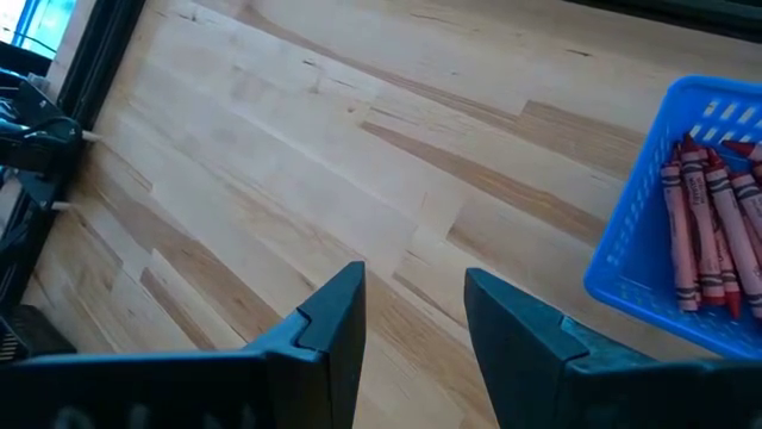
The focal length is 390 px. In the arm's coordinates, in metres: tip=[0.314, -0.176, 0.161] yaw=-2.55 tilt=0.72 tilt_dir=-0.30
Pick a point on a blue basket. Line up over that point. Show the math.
Blue basket: at (710, 105)
Where the gripper would land: (528, 281)
Offset right in the picture ≈ 0.097 m
Offset up in the picture ≈ 0.083 m
Picture right, in the arm's axes = (cos(yaw), sin(yaw)) = (cos(-2.55), sin(-2.55)) = (-0.830, -0.558)
Picture up, in the arm's axes = (-sin(yaw), cos(yaw)) = (0.558, -0.830)
Move = offset right × picture right + offset up × picture up = 0.097 × (-0.830, -0.558) + 0.083 × (0.558, -0.830) = (-0.034, -0.123) m
Target = tip + move = (0.314, -0.176) + (-0.034, -0.123) = (0.280, -0.299) m
Distance to move = √((-0.034)² + (-0.123)²) = 0.128 m
Lined up to begin with (within 0.02 m)? 0.128 ≥ 0.02, so no
